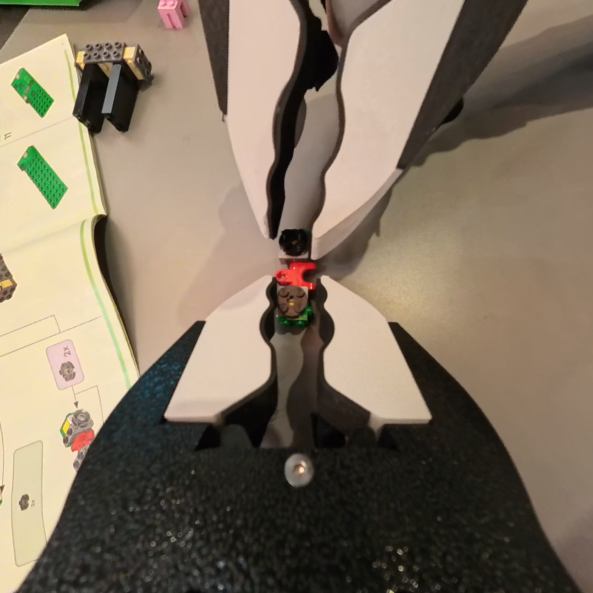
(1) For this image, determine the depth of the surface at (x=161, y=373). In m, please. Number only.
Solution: 0.074
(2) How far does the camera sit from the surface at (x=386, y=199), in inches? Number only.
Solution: 6.2
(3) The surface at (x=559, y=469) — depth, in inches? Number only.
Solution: 4.5
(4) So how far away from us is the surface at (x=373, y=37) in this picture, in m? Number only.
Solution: 0.071
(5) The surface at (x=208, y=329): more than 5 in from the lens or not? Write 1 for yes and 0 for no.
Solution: 0
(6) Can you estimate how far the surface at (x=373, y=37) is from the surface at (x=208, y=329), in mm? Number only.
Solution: 103
